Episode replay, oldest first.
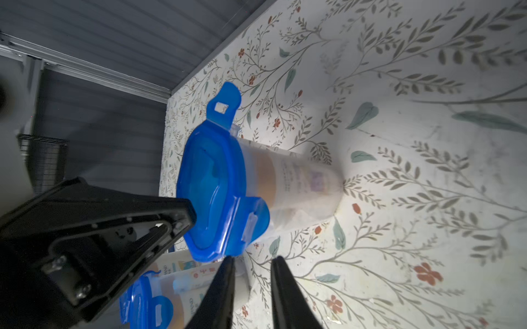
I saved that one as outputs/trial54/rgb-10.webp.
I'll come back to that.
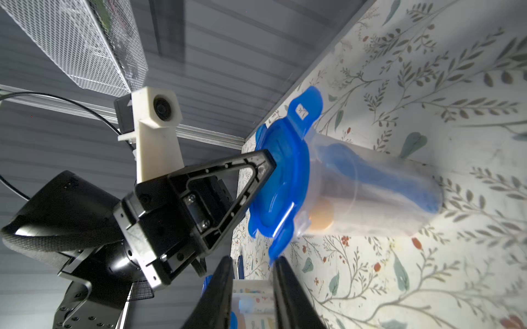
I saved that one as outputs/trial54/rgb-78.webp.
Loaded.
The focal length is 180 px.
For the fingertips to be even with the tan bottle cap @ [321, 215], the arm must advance 32 millimeters.
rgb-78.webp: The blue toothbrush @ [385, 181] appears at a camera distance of 139 millimeters.
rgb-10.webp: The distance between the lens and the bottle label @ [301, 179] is 147 millimeters.
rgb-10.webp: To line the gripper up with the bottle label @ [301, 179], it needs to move 36 millimeters to the right.
